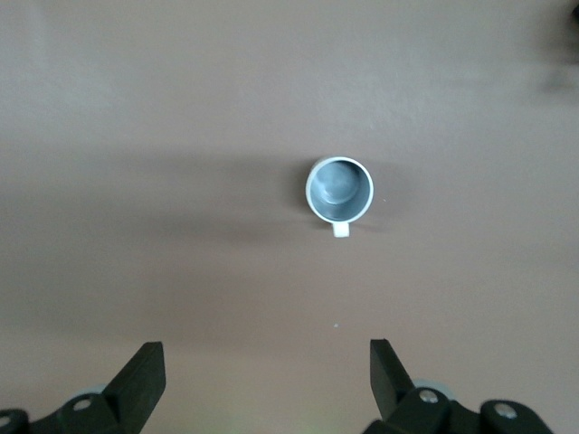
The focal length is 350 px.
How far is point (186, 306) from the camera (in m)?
0.60
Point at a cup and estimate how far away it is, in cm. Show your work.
Pixel: (338, 185)
Edge pixels: (309, 172), (364, 212)
Apparent size = √((364 - 309)² + (212 - 172)²) = 68 px
Real size ≈ 9.5 cm
Distance = focal length × real size / apparent size = 350 × 9.5 / 68 = 48.9 cm
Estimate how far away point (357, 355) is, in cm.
60.9
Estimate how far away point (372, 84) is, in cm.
49.7
